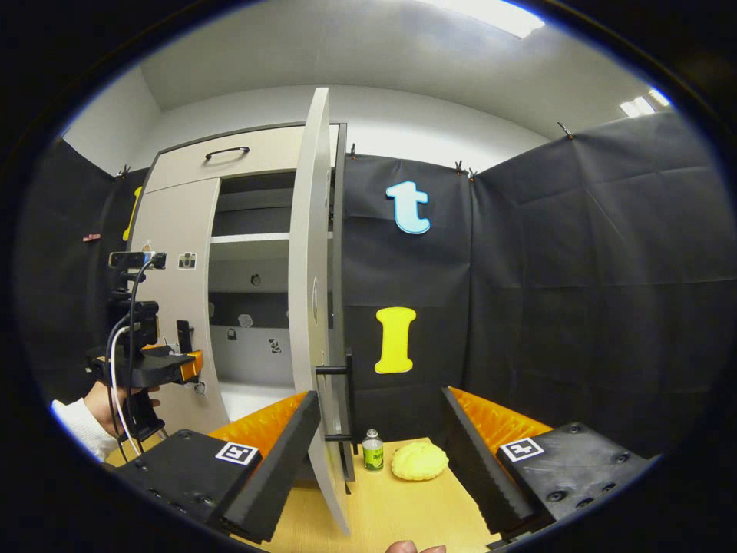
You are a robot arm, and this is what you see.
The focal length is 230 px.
* **depth of the surface at (x=513, y=167):** 61 cm
* **est. distance the surface at (x=513, y=167) to the surface at (x=425, y=453):** 110 cm
* **range to the surface at (x=349, y=253):** 71 cm
* **the surface at (x=425, y=453) z distance from camera:** 44 cm
